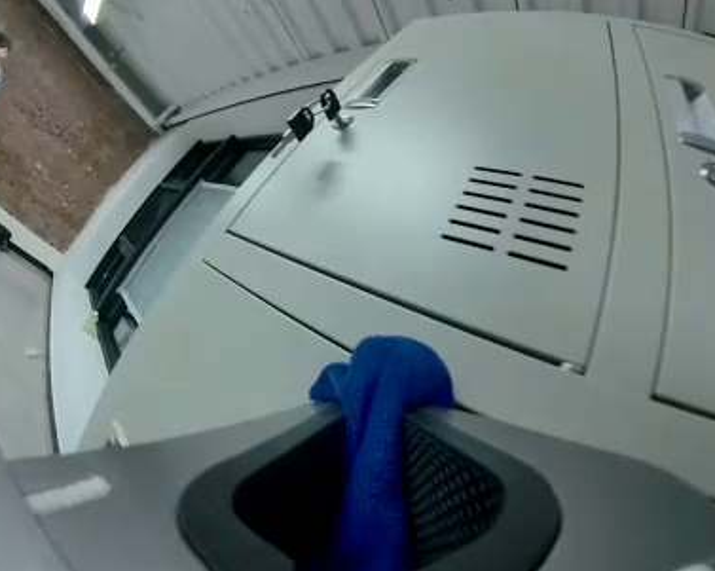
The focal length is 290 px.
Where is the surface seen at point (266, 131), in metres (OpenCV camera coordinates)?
(-0.843, -1.378, 2.339)

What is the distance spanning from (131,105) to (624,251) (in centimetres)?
475.5

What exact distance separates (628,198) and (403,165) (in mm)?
140

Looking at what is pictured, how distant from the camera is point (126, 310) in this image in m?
2.173

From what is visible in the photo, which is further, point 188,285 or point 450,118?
point 188,285

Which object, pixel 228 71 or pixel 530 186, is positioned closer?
pixel 530 186

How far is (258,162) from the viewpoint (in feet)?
8.030

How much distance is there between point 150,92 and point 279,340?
4.818 meters

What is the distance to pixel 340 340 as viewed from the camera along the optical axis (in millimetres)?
142

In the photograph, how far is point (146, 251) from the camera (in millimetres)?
2253

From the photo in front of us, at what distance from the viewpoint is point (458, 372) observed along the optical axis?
113 millimetres

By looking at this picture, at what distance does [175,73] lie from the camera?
8.091ft

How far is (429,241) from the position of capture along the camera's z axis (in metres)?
0.148

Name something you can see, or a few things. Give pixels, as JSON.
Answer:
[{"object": "cloth", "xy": [368, 528]}]

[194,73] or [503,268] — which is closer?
[503,268]

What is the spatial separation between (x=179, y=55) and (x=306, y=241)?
11.607ft

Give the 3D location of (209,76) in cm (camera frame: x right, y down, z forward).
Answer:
(-157.4, -212.3, 237.4)

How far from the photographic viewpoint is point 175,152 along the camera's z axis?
9.761 feet
